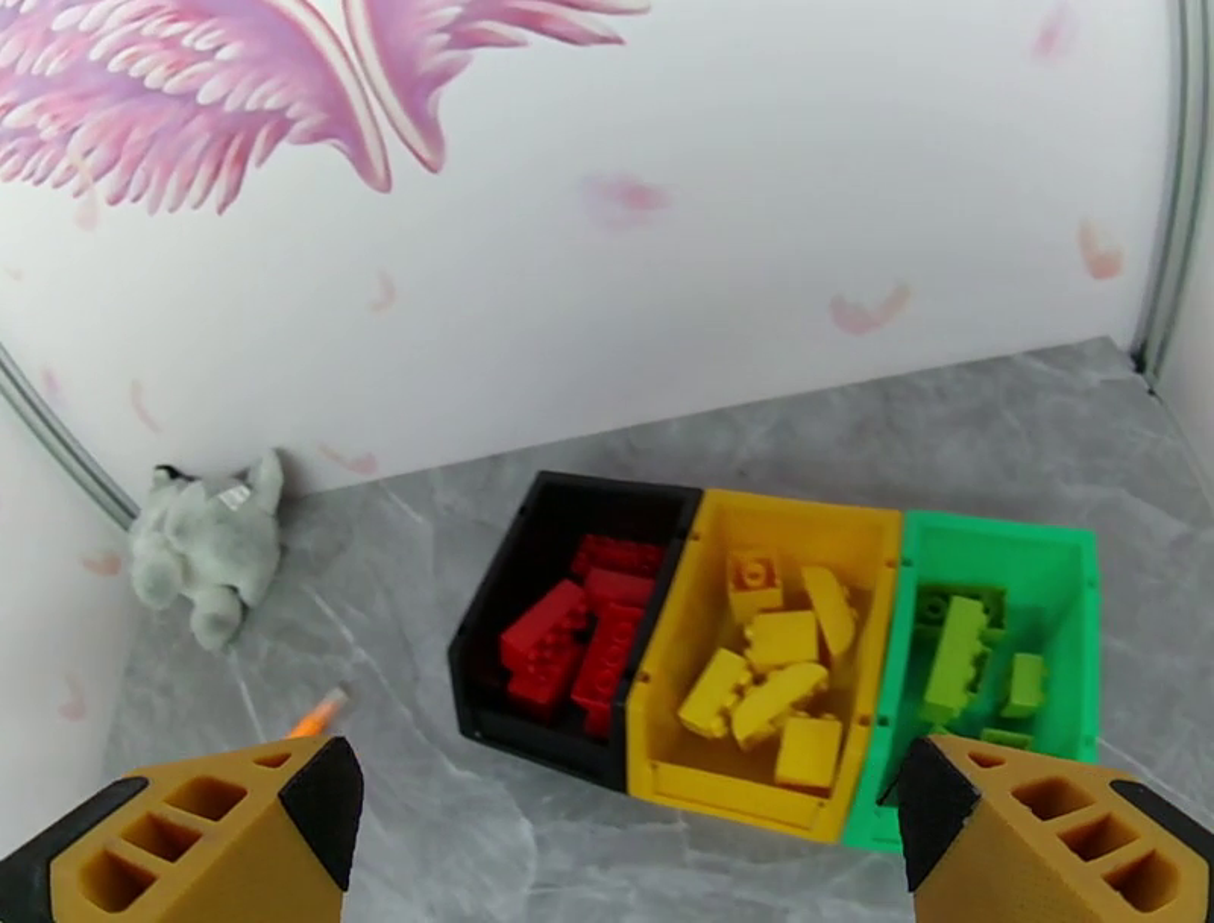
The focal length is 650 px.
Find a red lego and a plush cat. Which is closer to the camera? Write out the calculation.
Red lego: at (545, 626), depth ≈ 38.3 cm
Plush cat: at (204, 536), depth ≈ 49.3 cm
Comparison: 38.3 < 49.3
Answer: red lego
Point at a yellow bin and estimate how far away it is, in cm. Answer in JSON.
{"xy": [713, 787], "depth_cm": 30.0}
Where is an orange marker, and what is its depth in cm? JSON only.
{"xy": [317, 718], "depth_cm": 43.2}
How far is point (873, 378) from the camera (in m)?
0.507
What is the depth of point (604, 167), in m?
0.387
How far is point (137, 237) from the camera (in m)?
0.394
